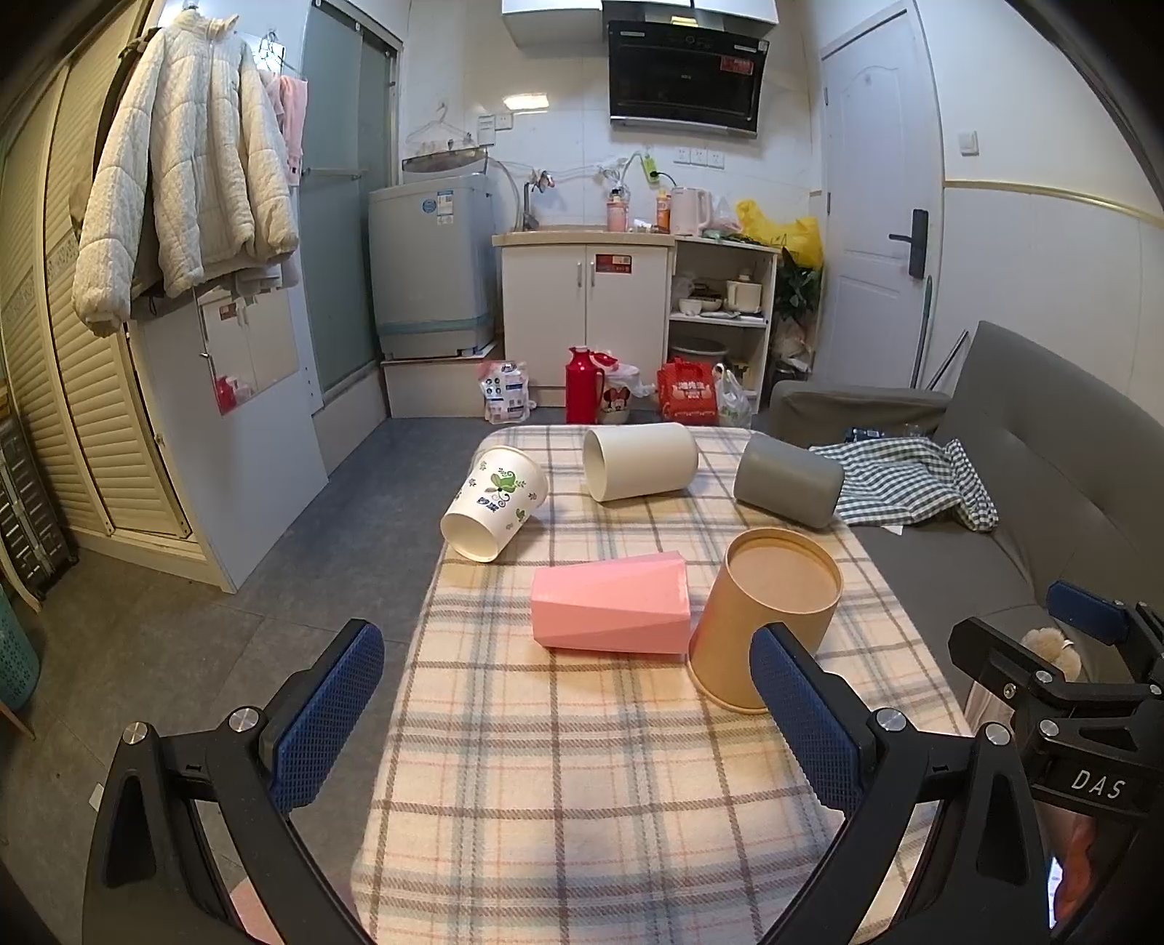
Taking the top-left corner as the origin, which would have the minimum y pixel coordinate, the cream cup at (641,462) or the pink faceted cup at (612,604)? the cream cup
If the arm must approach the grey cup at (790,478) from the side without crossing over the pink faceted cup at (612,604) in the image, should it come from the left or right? right
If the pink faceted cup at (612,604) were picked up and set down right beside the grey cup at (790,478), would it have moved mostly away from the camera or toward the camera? away from the camera
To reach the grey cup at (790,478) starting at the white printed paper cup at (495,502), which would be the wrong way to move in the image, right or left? left
